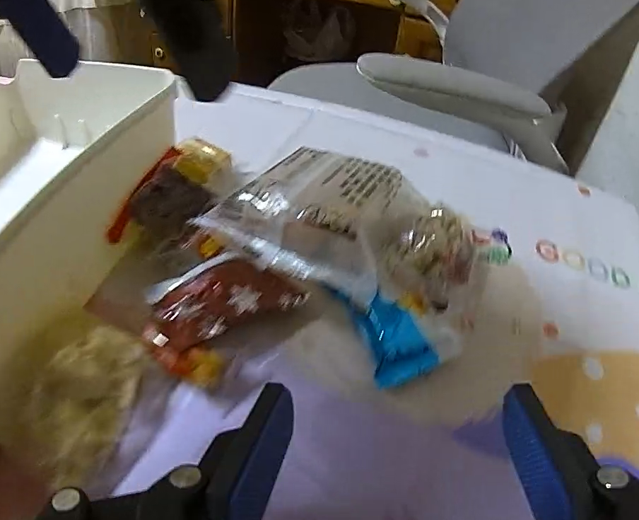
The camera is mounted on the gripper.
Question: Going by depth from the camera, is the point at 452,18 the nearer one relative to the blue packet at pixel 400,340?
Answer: no

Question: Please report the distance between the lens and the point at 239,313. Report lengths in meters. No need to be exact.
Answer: 0.21 meters

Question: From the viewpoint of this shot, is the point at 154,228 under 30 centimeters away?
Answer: yes

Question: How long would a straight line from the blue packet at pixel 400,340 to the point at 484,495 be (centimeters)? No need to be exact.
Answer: 9 centimeters

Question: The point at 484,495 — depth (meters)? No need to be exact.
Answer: 0.17 meters

